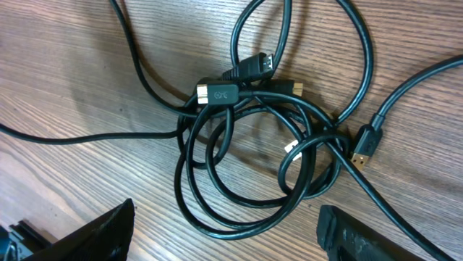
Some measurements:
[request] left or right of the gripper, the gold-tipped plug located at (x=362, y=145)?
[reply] right
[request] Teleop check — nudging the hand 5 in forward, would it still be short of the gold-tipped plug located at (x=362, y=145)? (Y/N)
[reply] N.
